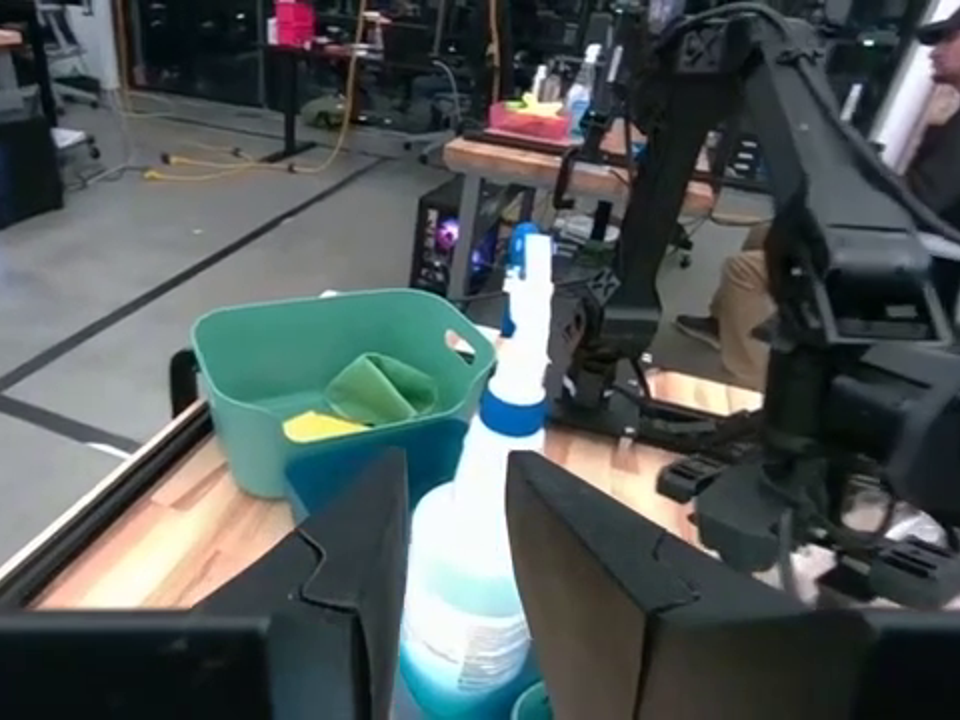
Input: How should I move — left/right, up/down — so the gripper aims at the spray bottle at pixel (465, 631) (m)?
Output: 0.023 meters right and 0.208 meters down
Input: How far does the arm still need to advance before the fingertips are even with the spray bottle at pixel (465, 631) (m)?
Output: Around 0.194 meters
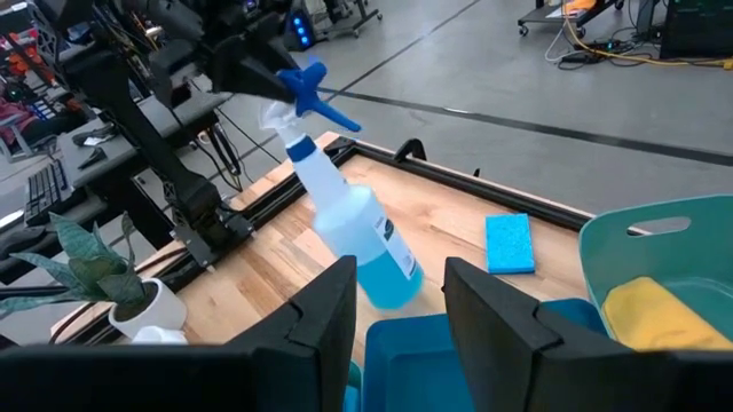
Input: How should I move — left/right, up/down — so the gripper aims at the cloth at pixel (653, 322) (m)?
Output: 0.304 meters right and 0.205 meters down
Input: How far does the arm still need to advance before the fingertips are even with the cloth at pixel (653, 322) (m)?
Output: Around 0.242 meters
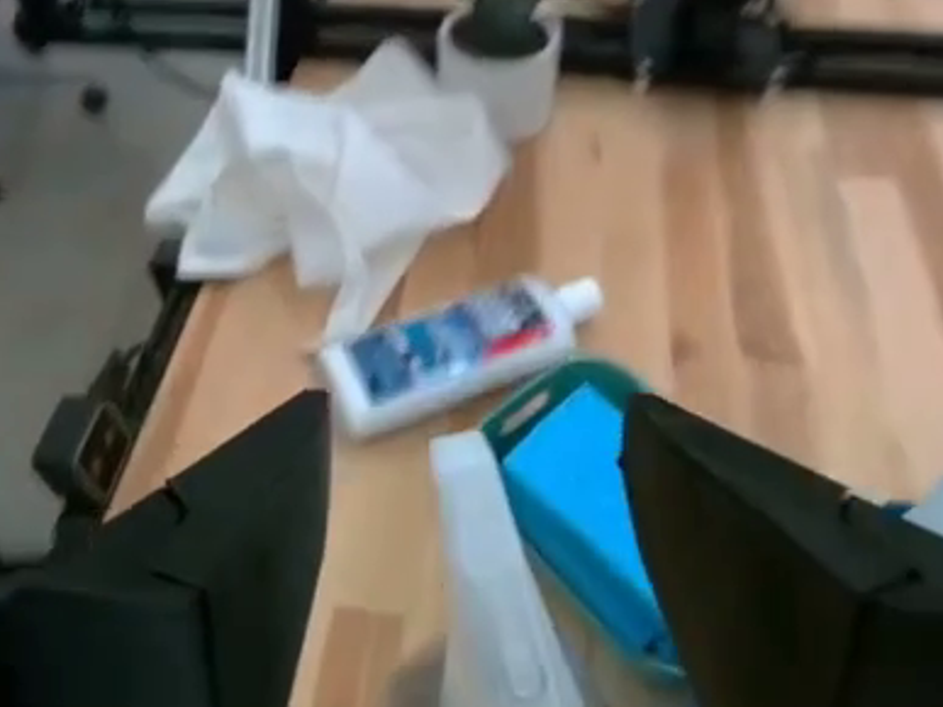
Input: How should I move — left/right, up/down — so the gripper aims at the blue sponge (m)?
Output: 0.063 meters right and 0.160 meters down
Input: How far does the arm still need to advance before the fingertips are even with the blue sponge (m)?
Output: Around 0.234 meters
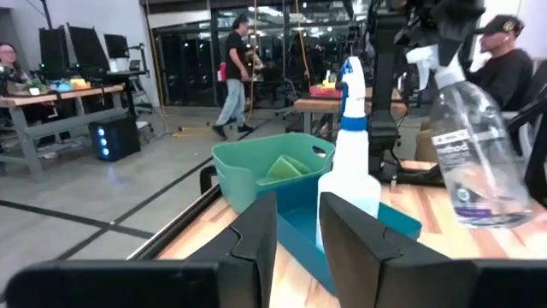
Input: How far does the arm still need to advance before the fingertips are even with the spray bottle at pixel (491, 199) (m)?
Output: Around 0.214 meters
